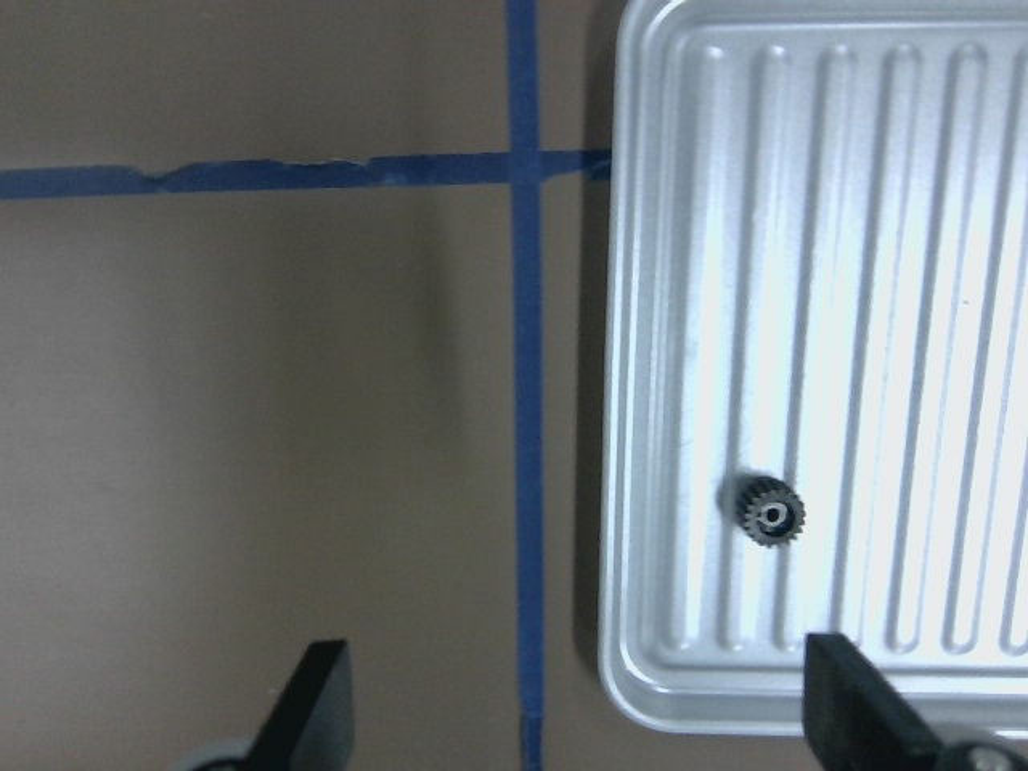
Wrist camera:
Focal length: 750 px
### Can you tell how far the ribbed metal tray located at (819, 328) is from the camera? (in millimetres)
roughly 247mm

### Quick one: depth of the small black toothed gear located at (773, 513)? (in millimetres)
roughly 254mm

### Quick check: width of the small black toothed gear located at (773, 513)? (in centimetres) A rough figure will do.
roughly 2cm

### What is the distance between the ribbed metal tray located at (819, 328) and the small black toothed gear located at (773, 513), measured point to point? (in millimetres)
roughly 64mm

